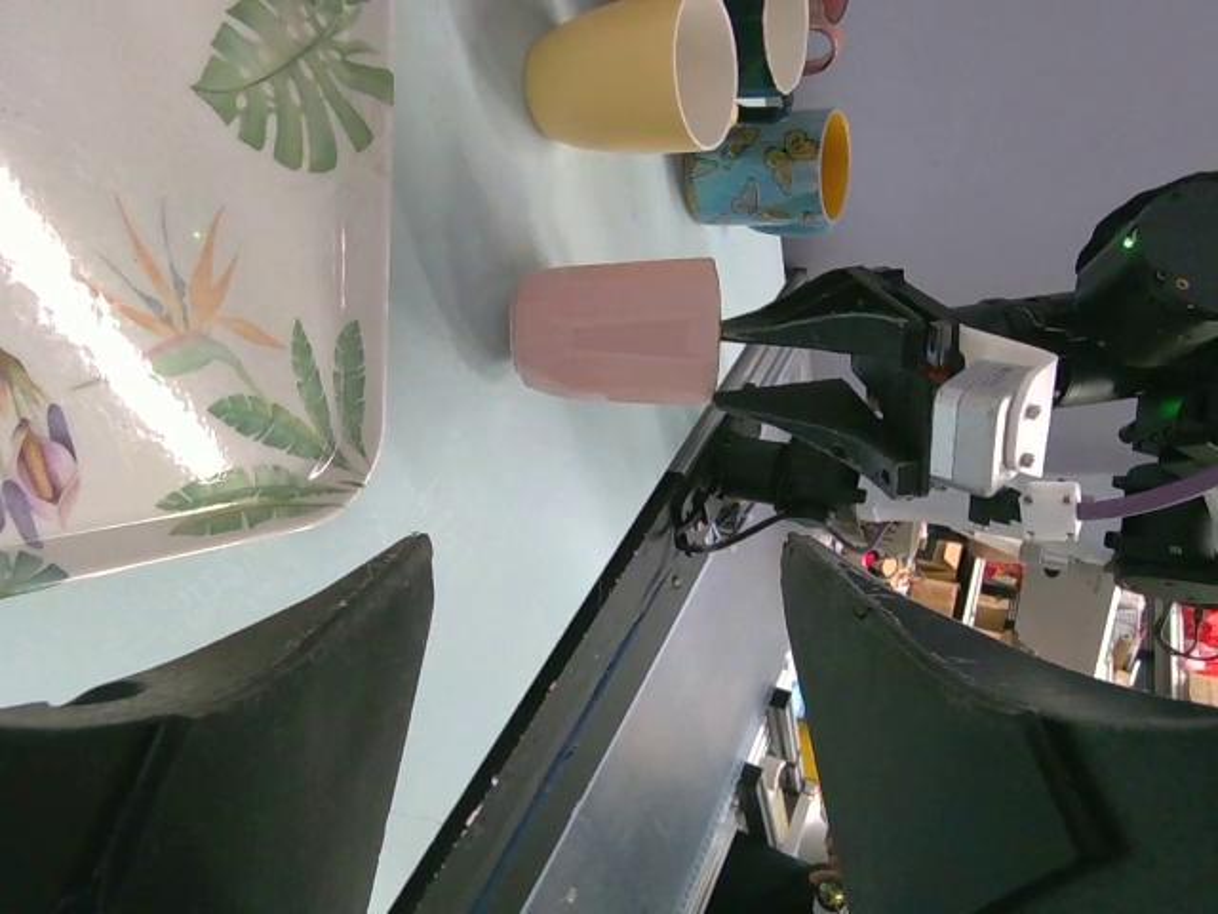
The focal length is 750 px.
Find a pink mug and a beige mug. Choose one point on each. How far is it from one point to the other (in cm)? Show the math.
Pink mug: pixel (602, 332), depth: about 38.7 cm
Beige mug: pixel (632, 77), depth: about 37.9 cm
Offset across the image: about 13.1 cm
Depth offset = 38.7 - 37.9 = 0.8 cm
Distance = sqrt(offset across the image^2 + depth offset^2) = sqrt(13.1^2 + 0.8^2) = 13.1 cm
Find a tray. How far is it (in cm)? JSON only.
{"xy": [196, 143], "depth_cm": 26.7}
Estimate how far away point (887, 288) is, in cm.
35.9
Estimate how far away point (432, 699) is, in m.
0.43
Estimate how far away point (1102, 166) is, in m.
0.69
